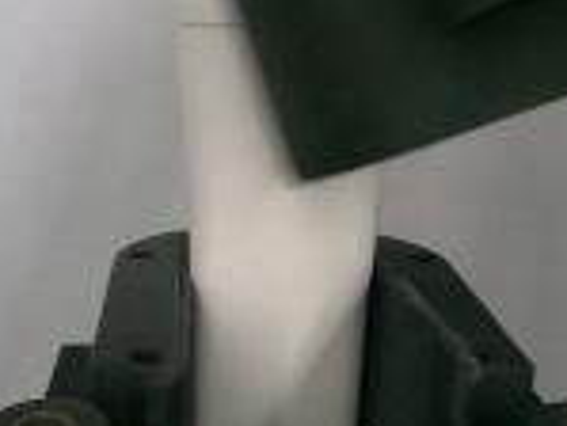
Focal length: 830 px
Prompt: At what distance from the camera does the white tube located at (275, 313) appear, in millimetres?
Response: Estimated at 95 millimetres.

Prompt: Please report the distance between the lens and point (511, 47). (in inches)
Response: I'd estimate 2.7 inches.

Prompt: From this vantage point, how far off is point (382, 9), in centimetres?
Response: Approximately 6.9 centimetres.

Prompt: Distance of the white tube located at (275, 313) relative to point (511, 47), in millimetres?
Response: Close to 41 millimetres.

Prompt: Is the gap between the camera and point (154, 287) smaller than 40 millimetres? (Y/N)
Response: N.

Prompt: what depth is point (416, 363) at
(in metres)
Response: It's 0.089 metres away.

